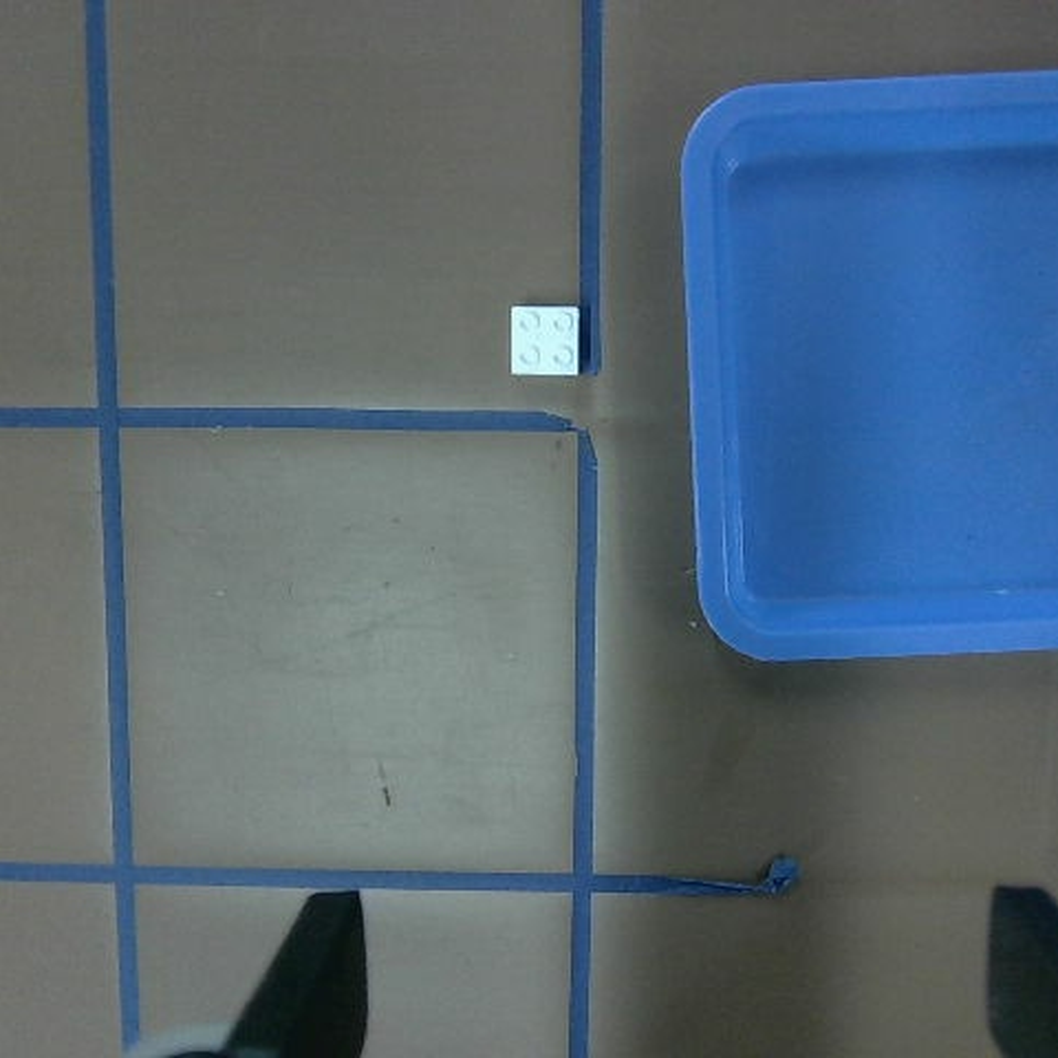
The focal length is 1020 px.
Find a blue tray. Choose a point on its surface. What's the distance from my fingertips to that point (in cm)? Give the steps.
Where the fingertips would meet: at (682, 898), depth ≈ 16.0 cm
Blue tray: at (997, 320), depth ≈ 50.2 cm
Forward = object depth - fingertip depth = 50.2 - 16.0 = 34.2 cm
Right of the fingertips ≈ 18.0 cm
Down from the fingertips ≈ -16.0 cm
Straight-line distance = √(forward² + right² + down²) = √(34.2² + 18.0² + (-16.0)²) = 41.8 cm
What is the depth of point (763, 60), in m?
0.494
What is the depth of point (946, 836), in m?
0.531
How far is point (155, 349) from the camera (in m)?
0.513
